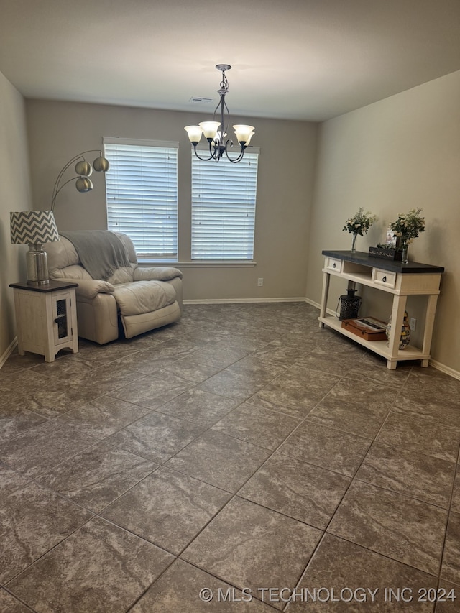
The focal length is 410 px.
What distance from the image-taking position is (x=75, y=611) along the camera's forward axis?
136 centimetres

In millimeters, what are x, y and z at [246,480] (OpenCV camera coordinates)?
(85, 871, 2053)

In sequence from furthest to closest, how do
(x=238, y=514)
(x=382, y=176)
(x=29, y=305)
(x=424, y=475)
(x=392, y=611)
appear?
(x=382, y=176) → (x=29, y=305) → (x=424, y=475) → (x=238, y=514) → (x=392, y=611)

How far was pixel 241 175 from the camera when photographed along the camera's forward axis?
5.62 metres

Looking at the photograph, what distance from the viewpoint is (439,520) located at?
1820 millimetres

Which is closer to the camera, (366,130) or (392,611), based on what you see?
(392,611)

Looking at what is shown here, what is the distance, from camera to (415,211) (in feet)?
12.0

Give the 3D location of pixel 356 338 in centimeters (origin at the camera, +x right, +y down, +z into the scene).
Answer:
(125, 32, 403)

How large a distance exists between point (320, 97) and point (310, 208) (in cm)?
184

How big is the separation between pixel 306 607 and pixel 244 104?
186 inches

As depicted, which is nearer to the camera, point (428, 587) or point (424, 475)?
point (428, 587)

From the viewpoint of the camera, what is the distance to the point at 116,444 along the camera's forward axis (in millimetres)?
2330

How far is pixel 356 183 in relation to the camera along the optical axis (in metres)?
4.81

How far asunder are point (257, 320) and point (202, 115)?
8.98 feet

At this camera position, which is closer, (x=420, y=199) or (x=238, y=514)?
(x=238, y=514)

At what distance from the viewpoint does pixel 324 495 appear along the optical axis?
1964 mm

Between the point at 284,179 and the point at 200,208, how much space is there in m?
1.25

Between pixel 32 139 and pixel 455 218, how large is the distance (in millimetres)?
4620

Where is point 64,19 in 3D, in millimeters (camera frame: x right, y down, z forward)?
(-1042, -1808, 2576)

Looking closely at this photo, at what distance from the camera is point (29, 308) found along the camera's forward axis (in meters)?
3.49

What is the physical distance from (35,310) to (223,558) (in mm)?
2646

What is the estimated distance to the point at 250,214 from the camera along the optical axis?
5781 mm

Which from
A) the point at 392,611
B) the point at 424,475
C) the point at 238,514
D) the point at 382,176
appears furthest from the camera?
the point at 382,176
